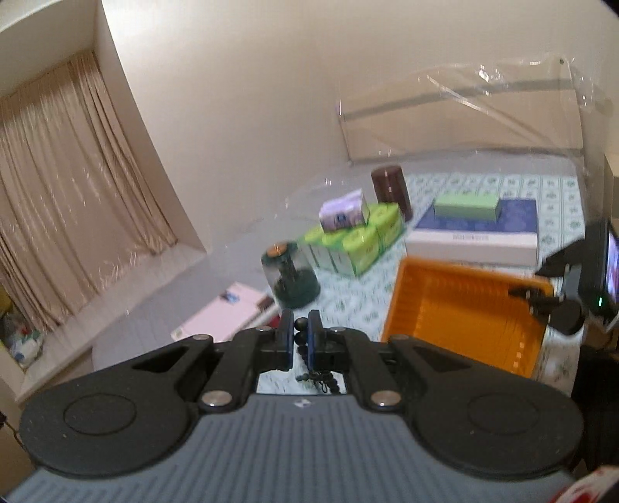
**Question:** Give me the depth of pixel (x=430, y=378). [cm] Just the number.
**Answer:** 6.5

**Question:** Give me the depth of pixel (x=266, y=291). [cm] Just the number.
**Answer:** 86.7

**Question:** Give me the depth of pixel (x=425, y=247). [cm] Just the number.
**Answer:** 67.4

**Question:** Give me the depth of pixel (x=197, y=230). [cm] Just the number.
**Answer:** 138.0

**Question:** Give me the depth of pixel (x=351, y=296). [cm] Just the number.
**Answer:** 68.9

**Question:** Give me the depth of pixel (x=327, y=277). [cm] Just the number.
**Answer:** 81.2

